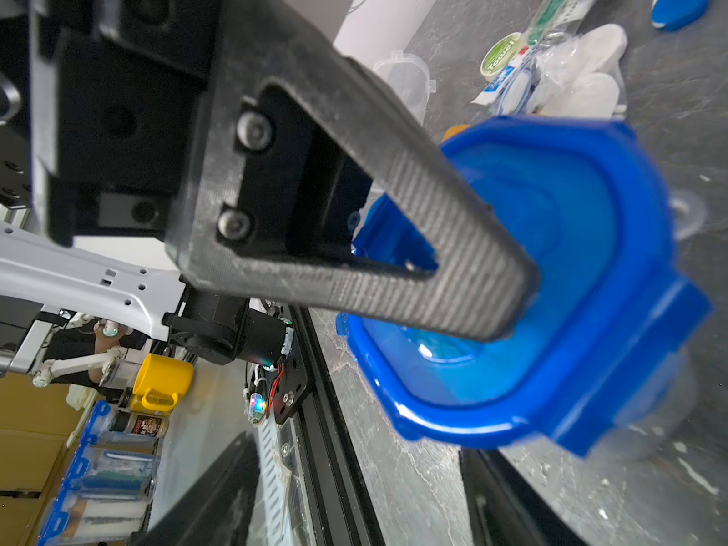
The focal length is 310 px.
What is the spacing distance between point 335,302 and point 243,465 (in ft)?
0.164

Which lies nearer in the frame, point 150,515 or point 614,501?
point 614,501

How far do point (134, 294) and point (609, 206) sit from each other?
377 mm

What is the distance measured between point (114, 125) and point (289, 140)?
3.7 centimetres

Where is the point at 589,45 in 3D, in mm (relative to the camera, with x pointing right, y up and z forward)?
(177, 166, 240)

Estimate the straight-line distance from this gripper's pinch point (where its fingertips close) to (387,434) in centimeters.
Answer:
17.8

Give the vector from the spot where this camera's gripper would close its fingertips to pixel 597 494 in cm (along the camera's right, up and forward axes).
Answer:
(11.5, -5.1, 5.5)

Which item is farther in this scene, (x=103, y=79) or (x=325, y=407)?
(x=325, y=407)

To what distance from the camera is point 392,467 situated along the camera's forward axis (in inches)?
9.42

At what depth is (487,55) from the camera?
1.108ft

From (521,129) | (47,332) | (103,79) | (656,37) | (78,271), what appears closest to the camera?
(103,79)

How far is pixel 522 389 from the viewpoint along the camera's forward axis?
62 mm

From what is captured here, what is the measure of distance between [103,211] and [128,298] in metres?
0.289

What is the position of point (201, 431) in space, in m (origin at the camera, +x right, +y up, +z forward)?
(-0.293, -0.266, 0.545)

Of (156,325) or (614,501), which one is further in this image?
(156,325)

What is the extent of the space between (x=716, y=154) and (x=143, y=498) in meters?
0.928

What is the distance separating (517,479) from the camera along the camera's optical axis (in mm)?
73

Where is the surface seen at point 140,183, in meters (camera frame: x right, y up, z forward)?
(-0.053, 0.020, 0.072)

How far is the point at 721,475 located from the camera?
0.127 meters

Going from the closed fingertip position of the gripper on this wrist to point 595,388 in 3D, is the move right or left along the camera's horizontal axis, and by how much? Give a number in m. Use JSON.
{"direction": "right", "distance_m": 0.044}

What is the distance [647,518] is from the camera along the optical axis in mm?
137

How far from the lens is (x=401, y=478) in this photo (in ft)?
0.753

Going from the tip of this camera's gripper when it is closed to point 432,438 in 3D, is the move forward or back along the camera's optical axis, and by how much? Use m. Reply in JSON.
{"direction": "back", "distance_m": 0.023}

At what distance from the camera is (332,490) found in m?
0.272

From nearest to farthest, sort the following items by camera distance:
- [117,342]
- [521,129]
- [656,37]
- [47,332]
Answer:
[521,129] < [656,37] < [47,332] < [117,342]

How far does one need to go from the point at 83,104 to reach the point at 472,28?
1.560ft

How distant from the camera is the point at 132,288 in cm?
30.8
